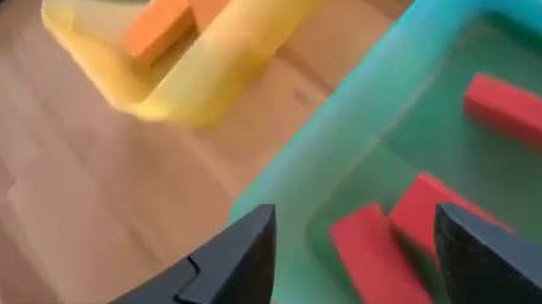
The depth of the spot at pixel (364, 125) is 228 mm.
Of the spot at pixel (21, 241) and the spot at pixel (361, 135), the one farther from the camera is the spot at pixel (21, 241).
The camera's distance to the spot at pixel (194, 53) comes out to 233 mm.
